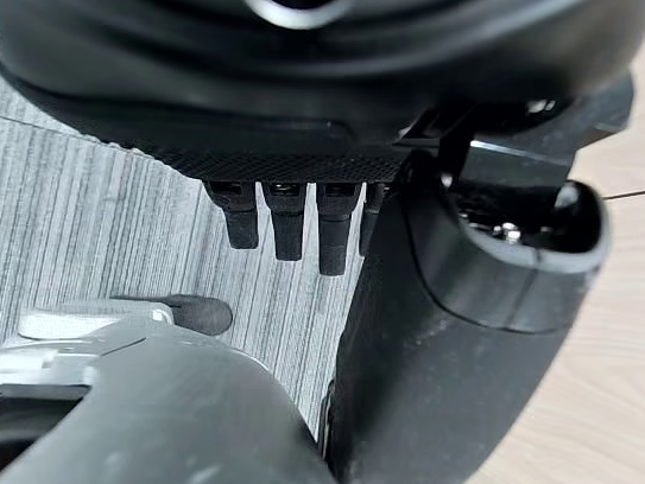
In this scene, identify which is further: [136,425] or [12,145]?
[12,145]

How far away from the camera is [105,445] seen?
2.68 inches

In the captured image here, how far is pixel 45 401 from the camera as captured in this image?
0.312 ft

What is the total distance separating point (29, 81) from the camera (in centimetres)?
5.0

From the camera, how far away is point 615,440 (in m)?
0.368

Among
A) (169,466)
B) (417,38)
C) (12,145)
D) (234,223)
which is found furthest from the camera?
(12,145)

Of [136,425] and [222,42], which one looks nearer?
[222,42]

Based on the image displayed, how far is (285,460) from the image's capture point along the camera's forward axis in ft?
0.254

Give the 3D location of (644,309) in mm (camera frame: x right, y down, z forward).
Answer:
(339, 71, 378)

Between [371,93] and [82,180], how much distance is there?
59.9 centimetres

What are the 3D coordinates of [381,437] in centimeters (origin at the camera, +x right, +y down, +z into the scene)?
(1.1, 3.5, 6.4)

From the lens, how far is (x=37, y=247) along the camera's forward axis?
0.507 m

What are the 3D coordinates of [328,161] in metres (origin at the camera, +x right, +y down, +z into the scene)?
(0.001, -0.018, 0.081)

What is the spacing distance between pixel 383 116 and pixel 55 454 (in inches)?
3.20

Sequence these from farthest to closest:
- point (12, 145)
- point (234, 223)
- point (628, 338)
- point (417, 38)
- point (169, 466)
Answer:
point (12, 145) > point (628, 338) > point (234, 223) > point (169, 466) > point (417, 38)

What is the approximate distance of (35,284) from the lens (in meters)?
0.505

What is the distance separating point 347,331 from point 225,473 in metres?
0.035

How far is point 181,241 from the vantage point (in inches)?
22.40

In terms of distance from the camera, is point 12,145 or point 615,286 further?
point 12,145

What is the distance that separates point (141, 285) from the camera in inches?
21.62

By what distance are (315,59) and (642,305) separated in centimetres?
48.6

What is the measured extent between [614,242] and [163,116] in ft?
1.706

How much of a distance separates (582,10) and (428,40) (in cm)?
1.5
